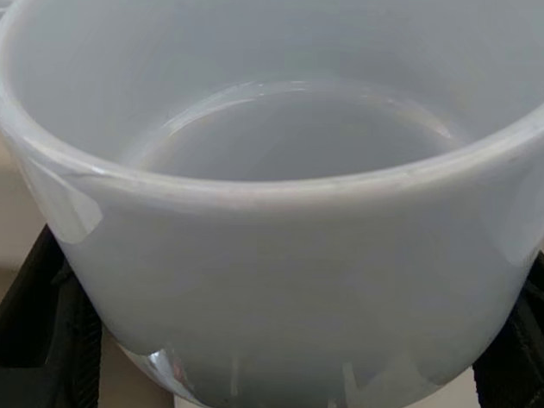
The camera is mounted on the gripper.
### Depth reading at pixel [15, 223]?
Pixel [15, 223] lies at roughly 383 mm from the camera.

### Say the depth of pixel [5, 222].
The range from the camera to pixel [5, 222] is 383 mm.

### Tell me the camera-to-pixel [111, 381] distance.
Looking through the camera, pixel [111, 381] is about 768 mm away.

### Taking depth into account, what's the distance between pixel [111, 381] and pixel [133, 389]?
Between pixel [111, 381] and pixel [133, 389], the distance is 33 mm.

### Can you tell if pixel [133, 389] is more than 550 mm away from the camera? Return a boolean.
True

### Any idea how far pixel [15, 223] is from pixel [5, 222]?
The direct distance between pixel [15, 223] and pixel [5, 222] works out to 8 mm.

